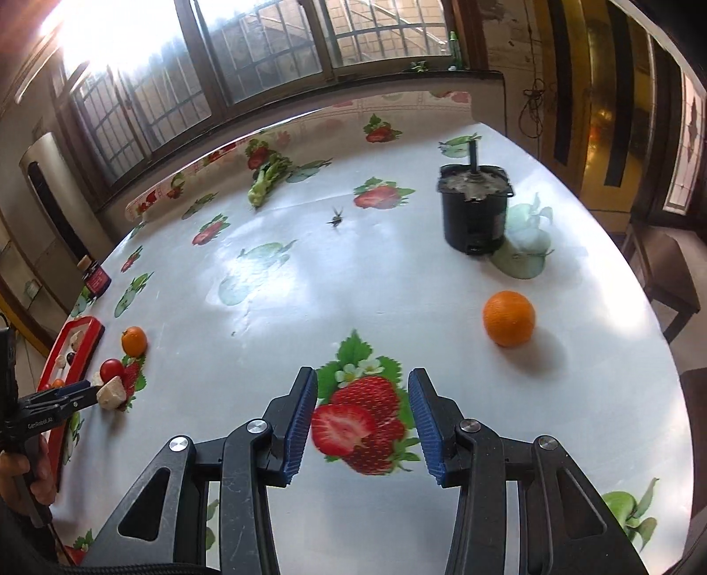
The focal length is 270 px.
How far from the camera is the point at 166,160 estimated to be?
1139mm

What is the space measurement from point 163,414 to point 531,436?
0.273 metres

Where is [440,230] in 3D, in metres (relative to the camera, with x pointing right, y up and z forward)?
(0.076, 0.071, 0.245)

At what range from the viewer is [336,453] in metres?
0.138

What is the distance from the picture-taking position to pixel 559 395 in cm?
12.5

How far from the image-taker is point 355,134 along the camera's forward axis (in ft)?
1.572

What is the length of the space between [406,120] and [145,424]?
2.090 ft

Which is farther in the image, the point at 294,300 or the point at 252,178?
the point at 252,178

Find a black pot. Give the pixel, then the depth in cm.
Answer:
(474,212), 18.6 cm

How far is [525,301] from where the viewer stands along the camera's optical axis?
143mm

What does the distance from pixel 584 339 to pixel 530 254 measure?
87mm

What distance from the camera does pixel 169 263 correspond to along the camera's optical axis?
0.345m

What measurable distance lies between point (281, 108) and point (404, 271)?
124.9cm

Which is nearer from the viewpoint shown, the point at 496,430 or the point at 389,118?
the point at 496,430

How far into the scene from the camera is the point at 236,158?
0.506 metres

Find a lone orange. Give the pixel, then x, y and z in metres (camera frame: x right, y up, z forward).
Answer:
(509, 319), at (0.086, -0.009, 0.141)

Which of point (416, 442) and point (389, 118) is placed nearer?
point (416, 442)

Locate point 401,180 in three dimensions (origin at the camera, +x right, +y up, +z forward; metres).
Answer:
(0.054, 0.162, 0.328)

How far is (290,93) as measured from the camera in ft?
3.316
